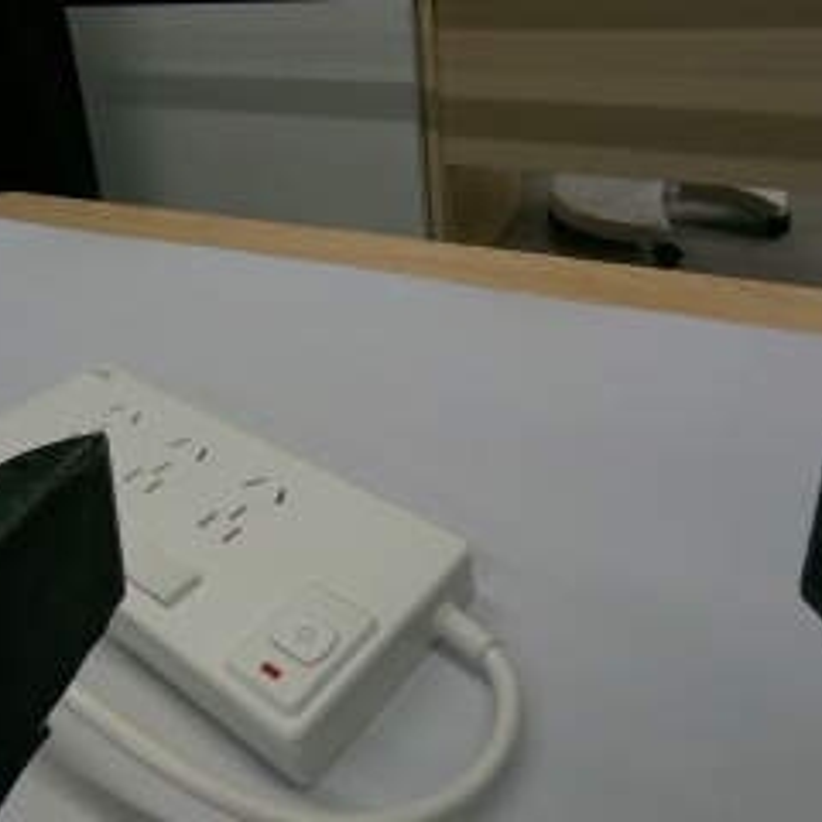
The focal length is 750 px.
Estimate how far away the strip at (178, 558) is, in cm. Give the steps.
Real span: about 8.7 cm
Edge pixels: (114, 636), (272, 447)
Span in the image = sqrt((272 - 114)^2 + (636 - 447)^2) = 246 px
Depth = focal length * real span / span in the image = 750 * 8.7 / 246 = 26.5 cm
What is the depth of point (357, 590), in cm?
23.0
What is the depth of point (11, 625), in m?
0.07
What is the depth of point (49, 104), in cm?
120.3
